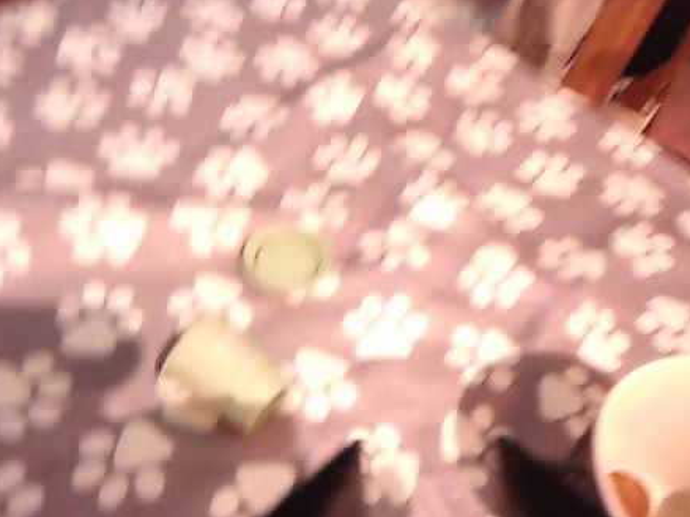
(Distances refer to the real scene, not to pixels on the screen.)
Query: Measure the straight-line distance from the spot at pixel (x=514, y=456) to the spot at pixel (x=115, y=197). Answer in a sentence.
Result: The vector from the spot at pixel (x=514, y=456) to the spot at pixel (x=115, y=197) has a length of 0.243 metres.
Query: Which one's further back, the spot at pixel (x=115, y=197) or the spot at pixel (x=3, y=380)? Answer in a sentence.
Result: Between the spot at pixel (x=115, y=197) and the spot at pixel (x=3, y=380), the greater distance from the camera belongs to the spot at pixel (x=115, y=197).
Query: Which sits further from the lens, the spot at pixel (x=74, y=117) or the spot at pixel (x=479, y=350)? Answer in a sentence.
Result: When the spot at pixel (x=479, y=350) and the spot at pixel (x=74, y=117) are compared by camera distance, the farther is the spot at pixel (x=74, y=117).
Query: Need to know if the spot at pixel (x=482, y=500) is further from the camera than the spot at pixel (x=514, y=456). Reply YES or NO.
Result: YES
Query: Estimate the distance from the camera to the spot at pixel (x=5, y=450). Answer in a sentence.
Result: The camera sees the spot at pixel (x=5, y=450) at a depth of 0.251 metres.
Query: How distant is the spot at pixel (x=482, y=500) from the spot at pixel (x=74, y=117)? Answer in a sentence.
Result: distance from the spot at pixel (x=74, y=117) to the spot at pixel (x=482, y=500) is roughly 0.259 metres
